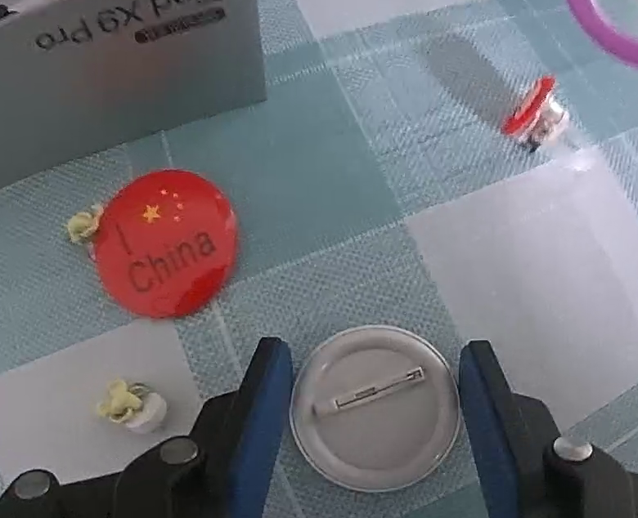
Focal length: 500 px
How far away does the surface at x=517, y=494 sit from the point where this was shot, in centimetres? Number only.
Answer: 6.6
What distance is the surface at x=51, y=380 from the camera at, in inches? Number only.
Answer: 5.0
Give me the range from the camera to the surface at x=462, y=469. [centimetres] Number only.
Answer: 11.9
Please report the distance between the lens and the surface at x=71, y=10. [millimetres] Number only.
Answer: 94
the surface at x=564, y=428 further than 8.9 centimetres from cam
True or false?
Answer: True.
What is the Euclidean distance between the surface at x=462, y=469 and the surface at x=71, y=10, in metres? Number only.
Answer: 0.147
